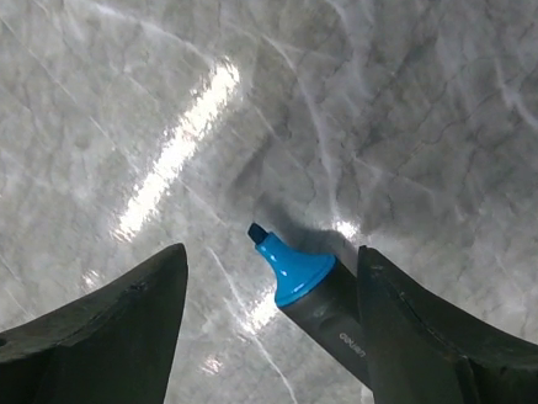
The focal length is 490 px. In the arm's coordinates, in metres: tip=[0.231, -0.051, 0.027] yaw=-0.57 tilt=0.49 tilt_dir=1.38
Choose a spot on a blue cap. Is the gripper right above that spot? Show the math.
Blue cap: pixel (299, 271)
Going straight down, the gripper lands at: (275, 243)
Offset right in the picture ≈ 0.008 m
Offset up in the picture ≈ -0.009 m
Picture right, in the arm's axes = (cos(yaw), sin(yaw)) = (cos(-0.57), sin(-0.57)) = (0.842, -0.540)
Picture up, in the arm's axes = (-sin(yaw), cos(yaw)) = (0.540, 0.842)
Move = offset right * picture right + offset up * picture up = 0.008 * (0.842, -0.540) + (-0.009) * (0.540, 0.842) = (0.002, -0.012) m
New position = tip + move = (0.231, -0.051) + (0.002, -0.012) = (0.233, -0.063) m
Distance to move = sqrt(0.002^2 + (-0.012)^2) = 0.012 m
Lined up (within 0.02 m)? 0.012 < 0.02, so yes
